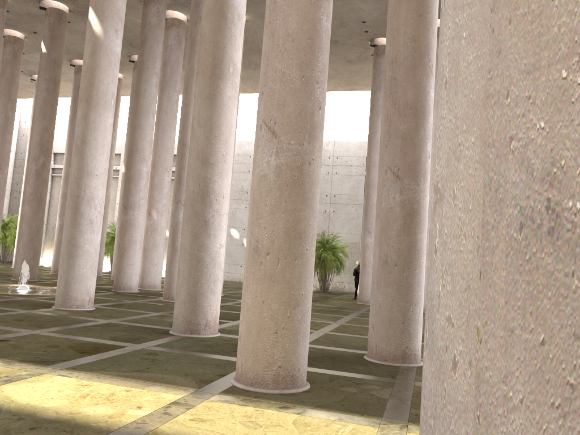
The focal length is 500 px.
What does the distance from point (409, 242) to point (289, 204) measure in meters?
2.71

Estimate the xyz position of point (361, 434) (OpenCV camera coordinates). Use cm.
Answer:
(59, 178, 413)

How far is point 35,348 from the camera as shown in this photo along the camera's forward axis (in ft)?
21.5

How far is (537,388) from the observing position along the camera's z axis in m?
1.01

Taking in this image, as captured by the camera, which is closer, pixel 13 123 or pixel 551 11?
pixel 551 11

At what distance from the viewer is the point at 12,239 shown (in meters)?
30.6

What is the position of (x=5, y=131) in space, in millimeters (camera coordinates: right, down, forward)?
(-12250, -3718, 21619)

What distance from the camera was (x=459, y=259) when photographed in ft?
3.92

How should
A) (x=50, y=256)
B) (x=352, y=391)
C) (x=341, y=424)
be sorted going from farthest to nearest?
(x=50, y=256)
(x=352, y=391)
(x=341, y=424)

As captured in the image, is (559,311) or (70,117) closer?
(559,311)

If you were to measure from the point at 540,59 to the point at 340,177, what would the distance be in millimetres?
26560

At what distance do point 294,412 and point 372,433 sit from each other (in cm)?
77

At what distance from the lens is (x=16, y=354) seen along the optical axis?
20.0ft

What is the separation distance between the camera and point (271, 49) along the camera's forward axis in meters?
5.69

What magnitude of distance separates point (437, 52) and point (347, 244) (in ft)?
38.4

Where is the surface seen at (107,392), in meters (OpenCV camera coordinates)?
(-1.74, 1.67, 4.79)

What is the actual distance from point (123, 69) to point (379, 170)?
21.5 meters

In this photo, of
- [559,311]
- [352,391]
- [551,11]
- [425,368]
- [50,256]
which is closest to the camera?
[559,311]

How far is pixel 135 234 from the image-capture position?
1672 centimetres

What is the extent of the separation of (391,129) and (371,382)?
3756 millimetres

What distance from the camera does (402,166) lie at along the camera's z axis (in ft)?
24.7

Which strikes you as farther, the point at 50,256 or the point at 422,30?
the point at 50,256

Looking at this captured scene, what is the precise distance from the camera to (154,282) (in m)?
18.3
